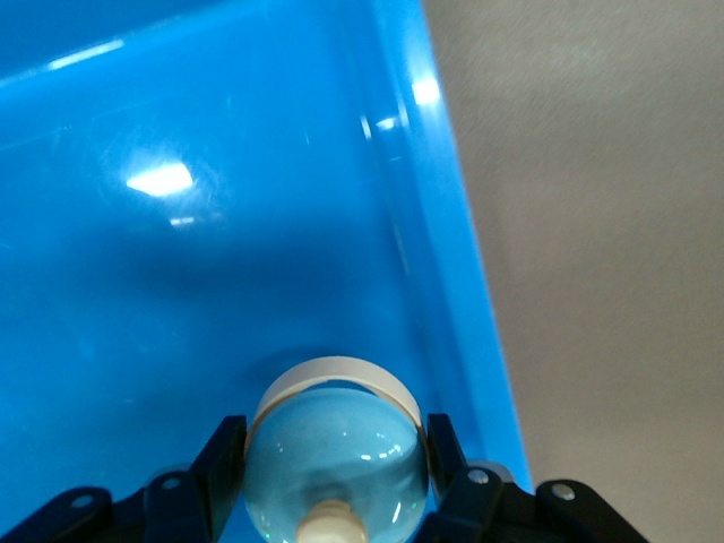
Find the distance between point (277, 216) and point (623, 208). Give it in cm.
13.6

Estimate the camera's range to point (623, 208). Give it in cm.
17.1

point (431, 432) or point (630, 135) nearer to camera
point (431, 432)

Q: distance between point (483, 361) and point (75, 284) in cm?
16.6

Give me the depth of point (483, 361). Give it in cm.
15.3

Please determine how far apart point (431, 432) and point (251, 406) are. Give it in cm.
8.8

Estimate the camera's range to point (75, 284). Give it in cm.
17.9

